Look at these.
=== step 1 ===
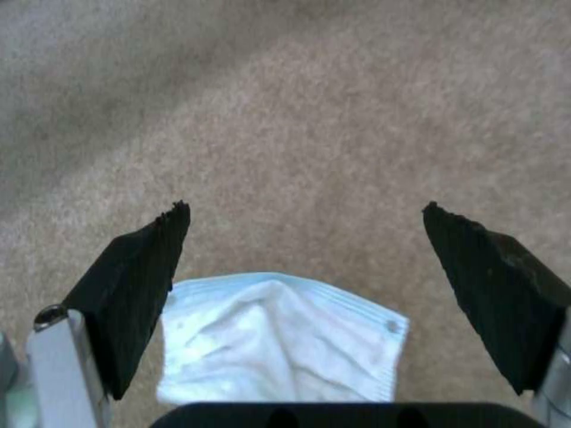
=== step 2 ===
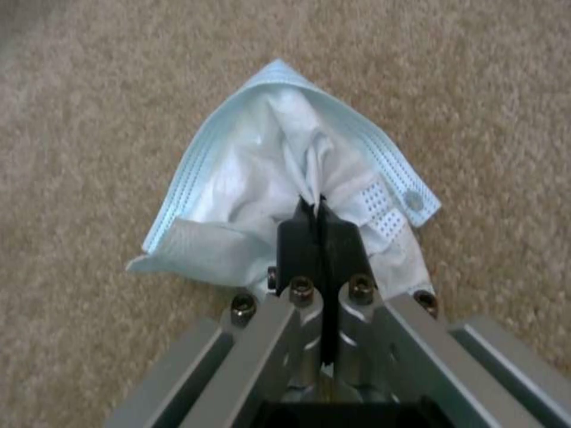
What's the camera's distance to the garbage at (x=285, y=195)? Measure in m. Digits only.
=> 0.136
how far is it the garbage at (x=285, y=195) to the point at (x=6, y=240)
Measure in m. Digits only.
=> 0.151
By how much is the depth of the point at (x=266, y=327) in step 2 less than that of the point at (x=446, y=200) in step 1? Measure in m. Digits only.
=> 0.158
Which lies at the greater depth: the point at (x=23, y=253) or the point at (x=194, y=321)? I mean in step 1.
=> point at (x=23, y=253)
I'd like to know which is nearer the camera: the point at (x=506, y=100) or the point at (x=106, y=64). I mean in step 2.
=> point at (x=506, y=100)
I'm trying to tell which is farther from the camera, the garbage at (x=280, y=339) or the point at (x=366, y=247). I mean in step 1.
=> point at (x=366, y=247)
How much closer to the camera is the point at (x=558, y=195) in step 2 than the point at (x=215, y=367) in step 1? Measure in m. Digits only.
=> 0.077
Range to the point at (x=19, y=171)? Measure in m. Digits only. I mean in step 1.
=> 0.284
